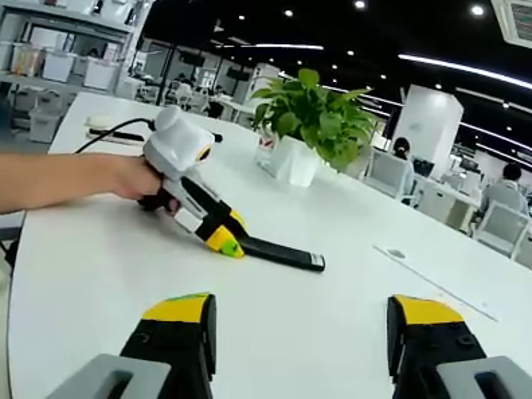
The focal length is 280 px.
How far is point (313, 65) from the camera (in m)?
5.26
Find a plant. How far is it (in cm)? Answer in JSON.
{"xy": [320, 117], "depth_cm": 68.9}
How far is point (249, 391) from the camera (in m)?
0.16
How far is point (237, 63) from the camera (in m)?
5.32
